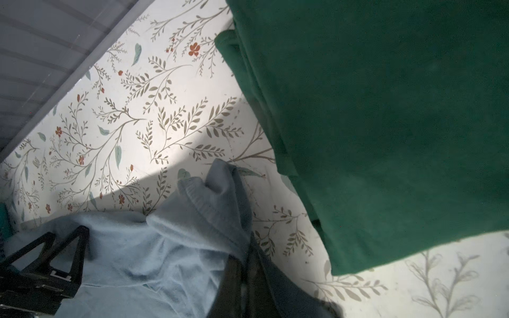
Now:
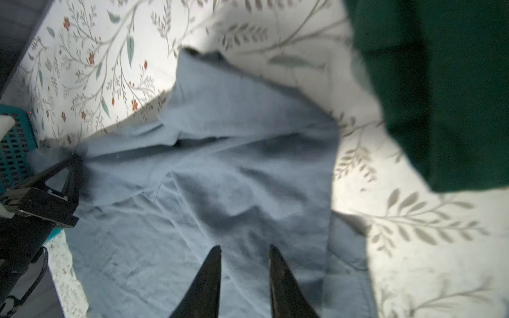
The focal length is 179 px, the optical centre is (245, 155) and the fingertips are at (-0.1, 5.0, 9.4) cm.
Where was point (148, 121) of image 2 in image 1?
[135, 214]
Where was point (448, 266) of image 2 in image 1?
[373, 316]
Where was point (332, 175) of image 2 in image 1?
[284, 253]
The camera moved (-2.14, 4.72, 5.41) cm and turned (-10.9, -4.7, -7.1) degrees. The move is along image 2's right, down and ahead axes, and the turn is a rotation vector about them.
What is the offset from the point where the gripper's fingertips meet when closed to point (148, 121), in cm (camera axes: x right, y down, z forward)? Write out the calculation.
In image 1: (135, 214)
Lens distortion: small, but non-square pixels can throw off triangulation
Depth ≈ 21.5 cm
Right of the camera ≈ -11.6 cm
Down from the camera ≈ -3.7 cm
From the fingertips = (right, down, depth) − fingertips = (-11.6, -3.7, 21.5) − (-0.1, 5.0, 9.4) = (-11.5, -8.7, 12.1) cm
Between the fingers? no
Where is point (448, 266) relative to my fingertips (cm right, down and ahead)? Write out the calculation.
In image 1: (373, 316)
Lens distortion: small
With the camera's turn undone = (373, 316) rotated by (10.9, 4.7, 7.1) degrees = (358, 283)
Parallax in x = 358 − 448 = -90 px
Pixels from centre = 358 − 245 = 113 px
Depth = (focal length × move right − pixels from centre × move ahead) / parallax = (179 × (-2.14) − 113 × 5.41) / (-90) = (-383.06 − 611.33) / (-90) = -994.39 / (-90) = 11.0 cm
Right of the camera ≈ 12.5 cm
Down from the camera ≈ 6.4 cm
From the fingertips = (right, down, depth) − fingertips = (12.5, 6.4, 11.0) − (-0.1, 5.0, 9.4) = (12.6, 1.4, 1.6) cm
Between the fingers? no
